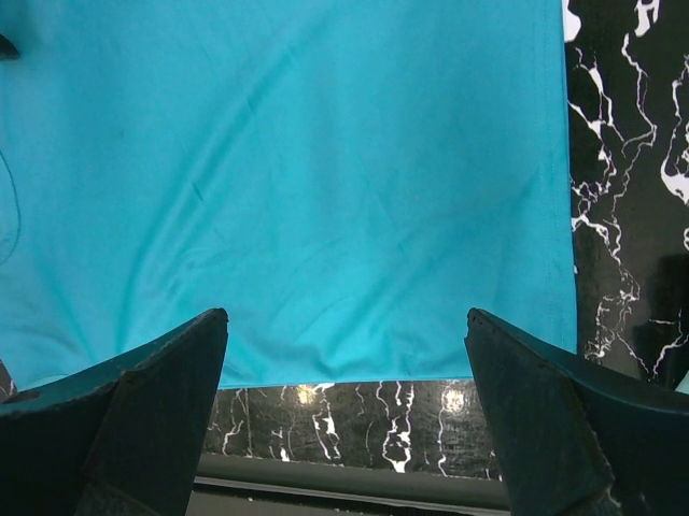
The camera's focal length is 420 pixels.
distance camera to the spot at (150, 366)	93 mm
the spot at (648, 182) ↔ the spot at (150, 366) distance	324 mm
distance camera to the spot at (447, 290)	326 mm
camera depth of the spot at (669, 103)	275 mm
the spot at (648, 182) distance from lens	285 mm
camera-to-spot at (543, 168) distance	289 mm
distance from camera to the spot at (317, 362)	358 mm
range to the spot at (311, 318)	352 mm
